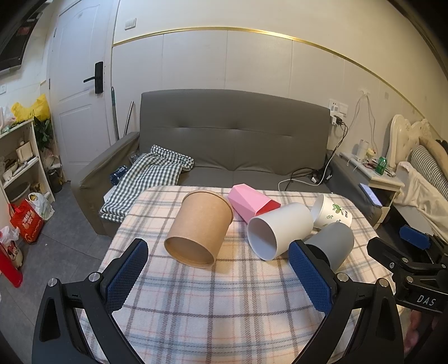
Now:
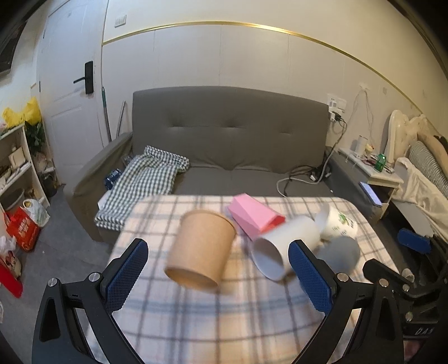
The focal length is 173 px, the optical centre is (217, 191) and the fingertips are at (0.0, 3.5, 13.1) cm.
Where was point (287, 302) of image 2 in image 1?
[281, 283]
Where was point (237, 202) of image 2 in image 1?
[236, 190]
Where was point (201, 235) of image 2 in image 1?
[200, 211]
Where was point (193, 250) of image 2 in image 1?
[192, 223]
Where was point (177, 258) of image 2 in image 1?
[176, 231]
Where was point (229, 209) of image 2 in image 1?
[228, 198]
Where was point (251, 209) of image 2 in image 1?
[248, 196]
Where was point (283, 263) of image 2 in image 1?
[277, 243]
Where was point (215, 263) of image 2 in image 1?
[212, 236]
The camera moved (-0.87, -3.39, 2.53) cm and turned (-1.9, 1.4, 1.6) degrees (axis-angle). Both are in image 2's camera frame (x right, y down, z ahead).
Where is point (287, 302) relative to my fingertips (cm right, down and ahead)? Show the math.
Match in image 1: (281, 283)
Lens distortion: too large to triangulate
Depth by eye ≈ 19.7 cm
Right of the camera ≈ 10.2 cm
Down from the camera ≈ 16.1 cm
From the fingertips = (right, down, depth) - fingertips = (10.2, 16.1, 19.7) - (0.0, 3.5, 13.1) = (10.2, 12.6, 6.6) cm
Would closing now pinch that exact spot? no
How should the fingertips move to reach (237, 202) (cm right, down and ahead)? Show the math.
Match in image 1: (236, 190)
Lens distortion: small
Corrected for the turn = (236, 190) rotated by (1.9, -1.4, -1.6) degrees = (232, 184)
Parallax in y = 184 - 202 = -18 px
Pixels from centre = 184 - 191 = -7 px
Depth = (focal length * move down - pixels from centre * move ahead) / parallax = (173 * (-3.39) - (-7) * 2.53) / (-18) = (-586.47 - (-17.71)) / (-18) = -568.76 / (-18) = 31.6 cm
Right of the camera = (x - centre x) * depth / focal length = (237 - 217) * 31.6 / 173 = 3.7 cm
Down from the camera = (y - centre y) * depth / focal length = (202 - 191) * 31.6 / 173 = 2.0 cm
From the fingertips = (right, down, depth) - fingertips = (3.7, 2.0, 31.6) - (0.0, 3.5, 13.1) = (3.7, -1.5, 18.5) cm
Would closing now pinch that exact spot? no
